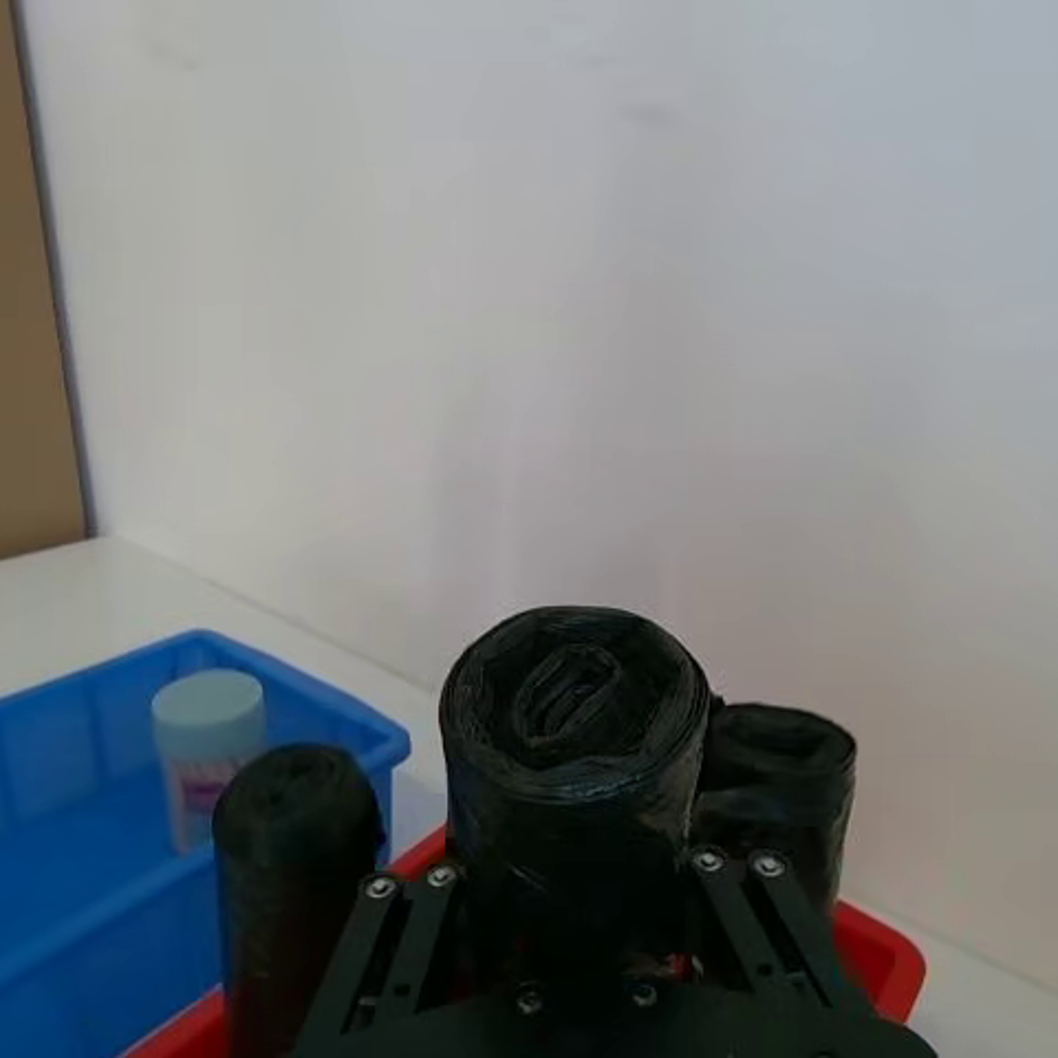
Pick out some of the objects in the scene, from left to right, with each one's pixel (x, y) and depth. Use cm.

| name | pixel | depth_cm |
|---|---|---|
| white plastic container | [208, 724] | 39.0 |
| red plastic tray | [880, 959] | 30.2 |

